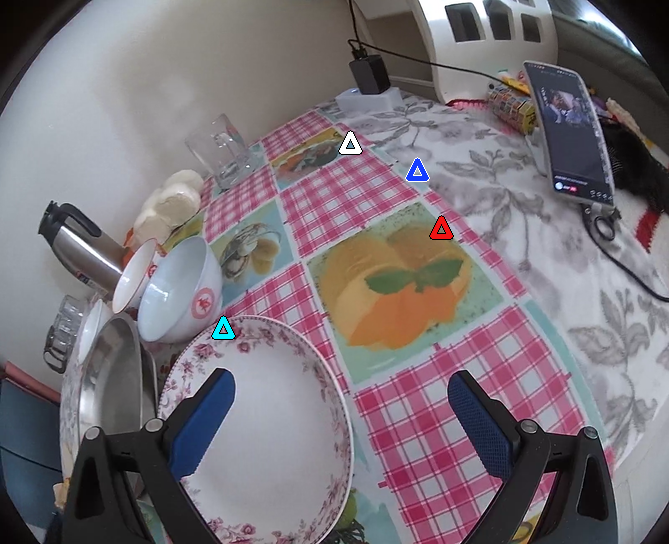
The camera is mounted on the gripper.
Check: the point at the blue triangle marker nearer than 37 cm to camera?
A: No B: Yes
B
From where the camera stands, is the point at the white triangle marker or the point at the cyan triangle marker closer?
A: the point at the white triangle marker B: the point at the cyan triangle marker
B
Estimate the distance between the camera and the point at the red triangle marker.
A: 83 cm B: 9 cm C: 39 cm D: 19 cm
D
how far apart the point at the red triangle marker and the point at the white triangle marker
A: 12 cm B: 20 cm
B
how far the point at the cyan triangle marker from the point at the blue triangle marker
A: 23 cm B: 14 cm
A
